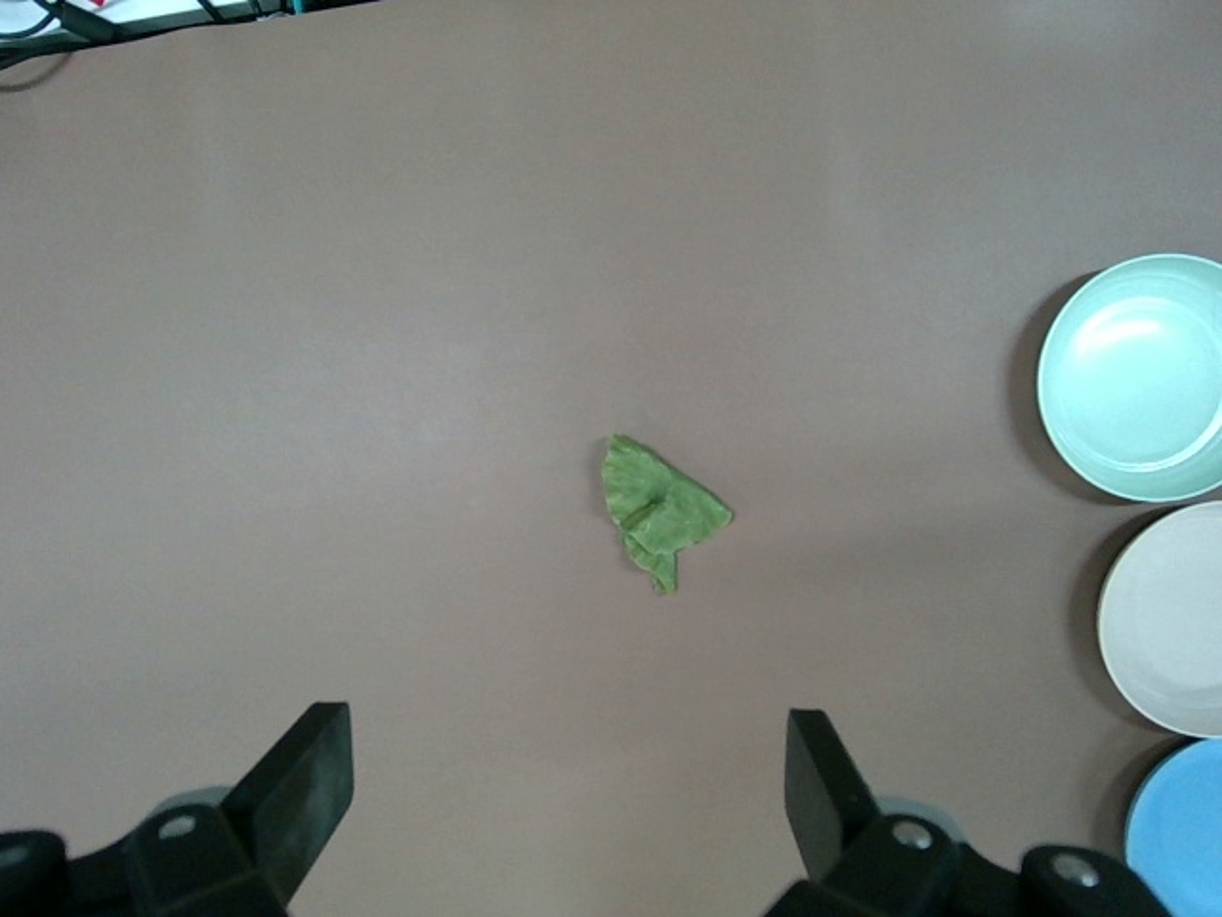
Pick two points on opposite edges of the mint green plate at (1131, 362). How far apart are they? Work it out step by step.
Actual span ≈ 19.0 cm
Opposite edges: (1129, 260), (1129, 497)
Span in pixels = 497 - 260 = 237 px
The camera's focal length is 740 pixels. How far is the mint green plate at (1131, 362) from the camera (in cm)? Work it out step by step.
Distance = focal length × actual span / span in pixels = 740 × 19.0 / 237 = 59.3 cm
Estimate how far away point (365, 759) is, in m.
0.641
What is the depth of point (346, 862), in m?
0.646
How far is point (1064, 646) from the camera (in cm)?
62.2
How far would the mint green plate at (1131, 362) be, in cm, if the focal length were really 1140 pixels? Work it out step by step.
Distance = focal length × actual span / span in pixels = 1140 × 19.0 / 237 = 91.4 cm
